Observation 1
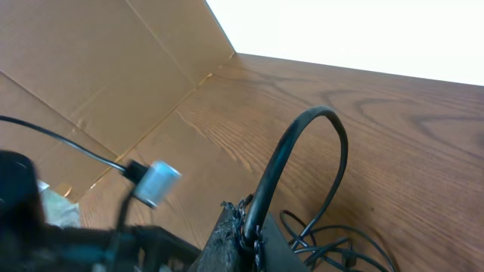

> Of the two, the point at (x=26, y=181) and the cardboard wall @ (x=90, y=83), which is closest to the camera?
the point at (x=26, y=181)
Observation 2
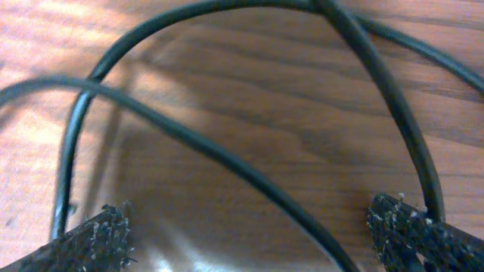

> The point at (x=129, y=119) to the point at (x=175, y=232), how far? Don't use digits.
five centimetres
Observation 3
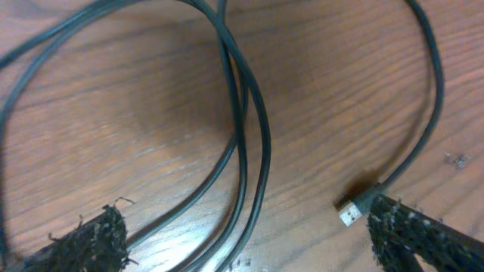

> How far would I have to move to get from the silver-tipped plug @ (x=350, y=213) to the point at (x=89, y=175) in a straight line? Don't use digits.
seventeen centimetres
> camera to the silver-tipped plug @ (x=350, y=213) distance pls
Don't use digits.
sixteen centimetres
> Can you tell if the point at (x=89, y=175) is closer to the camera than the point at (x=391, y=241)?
no
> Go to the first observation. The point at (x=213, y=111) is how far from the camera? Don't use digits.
seventy-nine centimetres
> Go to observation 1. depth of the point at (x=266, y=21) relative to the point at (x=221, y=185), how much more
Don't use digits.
sixteen centimetres
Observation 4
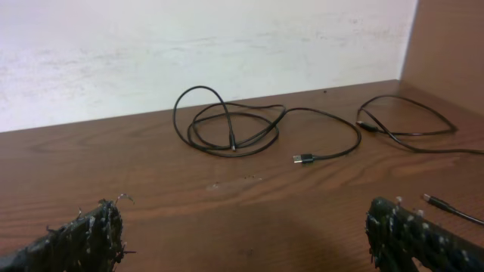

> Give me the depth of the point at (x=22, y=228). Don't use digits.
thirty-one centimetres
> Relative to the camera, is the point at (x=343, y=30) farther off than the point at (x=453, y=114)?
yes
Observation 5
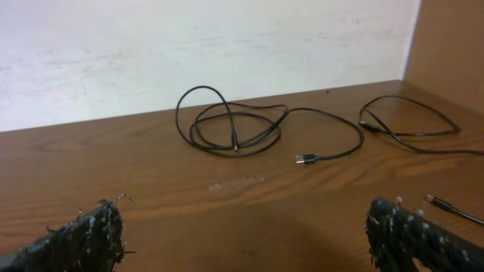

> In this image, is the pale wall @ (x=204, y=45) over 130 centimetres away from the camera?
no
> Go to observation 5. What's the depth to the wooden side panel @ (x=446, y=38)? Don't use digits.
fifty-three centimetres
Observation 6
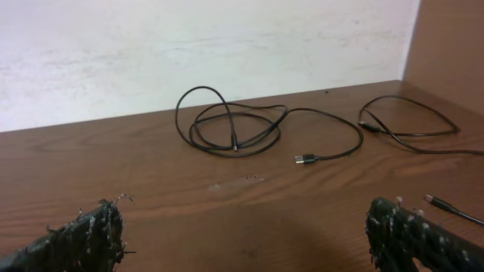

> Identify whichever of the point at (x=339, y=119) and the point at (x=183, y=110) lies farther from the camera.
the point at (x=183, y=110)
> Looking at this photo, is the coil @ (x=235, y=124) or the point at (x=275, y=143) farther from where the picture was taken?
the coil @ (x=235, y=124)
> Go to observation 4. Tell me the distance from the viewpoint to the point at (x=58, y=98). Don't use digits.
fifty-three centimetres
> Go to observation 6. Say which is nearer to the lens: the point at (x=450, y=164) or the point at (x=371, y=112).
the point at (x=450, y=164)
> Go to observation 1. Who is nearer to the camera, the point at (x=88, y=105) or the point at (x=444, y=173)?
the point at (x=444, y=173)
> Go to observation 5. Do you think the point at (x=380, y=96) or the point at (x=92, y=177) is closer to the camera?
the point at (x=92, y=177)
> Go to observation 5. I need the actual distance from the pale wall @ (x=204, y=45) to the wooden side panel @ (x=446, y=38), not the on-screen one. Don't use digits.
fifty-three centimetres
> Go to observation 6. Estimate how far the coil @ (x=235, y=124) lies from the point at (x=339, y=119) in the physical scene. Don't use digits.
twenty-two centimetres
